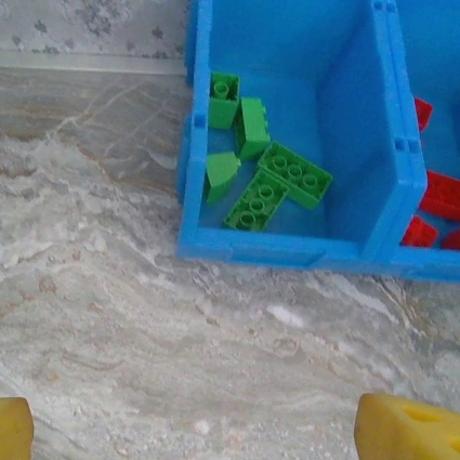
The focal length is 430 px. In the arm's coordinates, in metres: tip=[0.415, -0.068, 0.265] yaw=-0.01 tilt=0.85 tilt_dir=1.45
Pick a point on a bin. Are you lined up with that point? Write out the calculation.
Bin: pixel (289, 247)
Where the gripper would land if it went straight down: (151, 432)
Offset right in the picture ~ 0.099 m
Offset up in the picture ~ 0.131 m
Picture right, in the arm's axes = (cos(yaw), sin(yaw)) = (cos(-0.01), sin(-0.01)) = (1.000, -0.010)
Picture up, in the arm's axes = (-sin(yaw), cos(yaw)) = (0.010, 1.000)
Move = offset right * picture right + offset up * picture up = 0.099 * (1.000, -0.010) + 0.131 * (0.010, 1.000) = (0.100, 0.130) m
Target = tip + move = (0.415, -0.068) + (0.100, 0.130) = (0.515, 0.062) m
Distance to move = sqrt(0.100**2 + 0.130**2) = 0.164 m
Lined up (within 0.02 m)? 0.164 >= 0.02, so no
